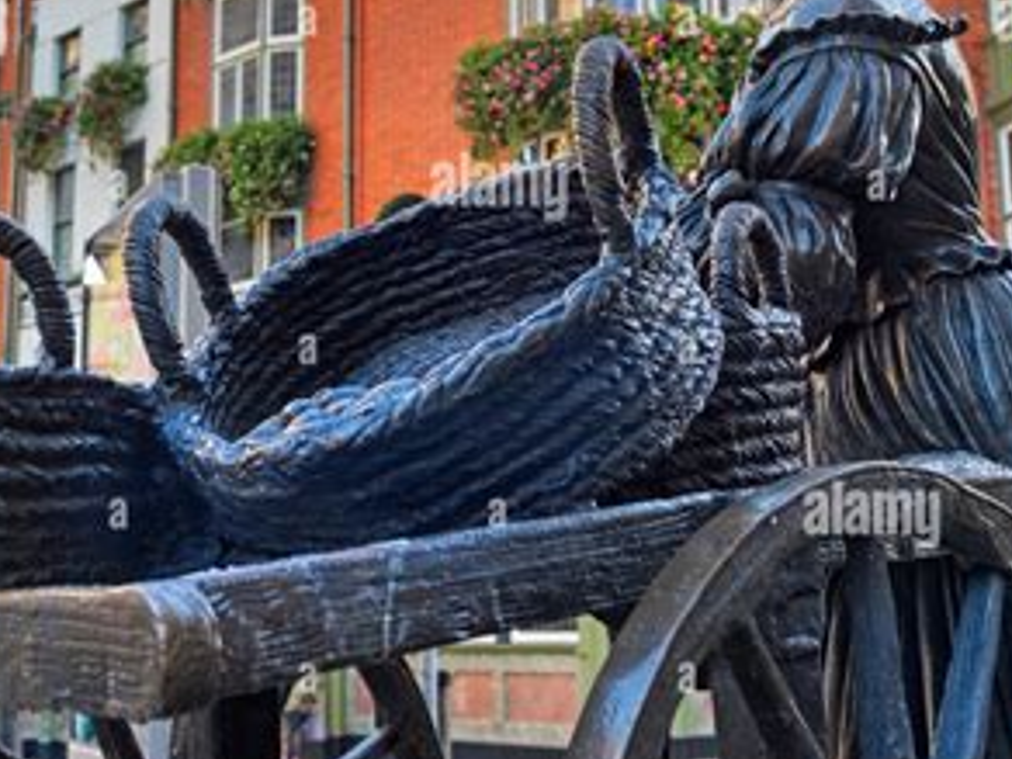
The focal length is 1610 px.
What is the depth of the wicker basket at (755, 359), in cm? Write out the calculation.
Endpoints: (752, 202), (647, 500)
True size ≈ 34.5 cm
Size in the image = √((752 − 647)² + (500 − 202)²) = 316 px
Distance = focal length × true size ÷ size in the image = 1610 × 34.5 ÷ 316 = 175.8 cm
